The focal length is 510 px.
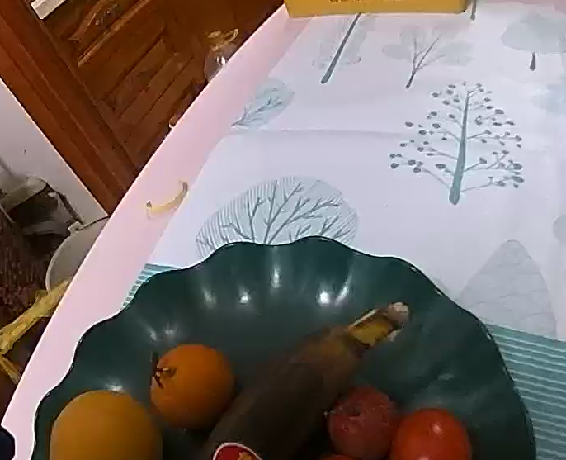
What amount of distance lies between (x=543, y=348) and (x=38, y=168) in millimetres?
1320

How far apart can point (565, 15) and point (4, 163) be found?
134.6 cm

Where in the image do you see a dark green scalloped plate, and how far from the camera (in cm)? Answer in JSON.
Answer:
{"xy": [261, 286], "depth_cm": 25.6}

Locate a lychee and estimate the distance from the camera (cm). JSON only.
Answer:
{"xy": [362, 423], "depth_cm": 18.1}

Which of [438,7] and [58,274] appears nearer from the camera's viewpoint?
[438,7]

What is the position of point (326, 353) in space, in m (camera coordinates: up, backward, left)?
(-0.047, -0.187, -0.017)

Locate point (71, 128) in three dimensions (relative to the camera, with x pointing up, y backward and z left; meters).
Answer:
(0.260, -1.090, 0.480)

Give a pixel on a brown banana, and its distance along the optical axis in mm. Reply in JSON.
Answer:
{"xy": [271, 418], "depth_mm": 181}

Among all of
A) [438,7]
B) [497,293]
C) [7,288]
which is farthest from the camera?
[7,288]

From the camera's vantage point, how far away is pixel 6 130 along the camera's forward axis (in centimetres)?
118.0

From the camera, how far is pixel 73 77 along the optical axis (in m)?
1.059

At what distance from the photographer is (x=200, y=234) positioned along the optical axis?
0.321m

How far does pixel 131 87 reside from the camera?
1.323 meters

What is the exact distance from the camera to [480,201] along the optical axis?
0.906 feet

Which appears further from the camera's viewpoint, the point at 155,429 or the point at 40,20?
the point at 40,20

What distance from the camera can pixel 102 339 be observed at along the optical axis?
0.834 ft

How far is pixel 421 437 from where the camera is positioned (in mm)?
170

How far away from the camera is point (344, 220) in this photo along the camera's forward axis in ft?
0.961

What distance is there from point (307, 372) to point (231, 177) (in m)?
0.194

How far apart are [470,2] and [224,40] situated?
3.977 ft
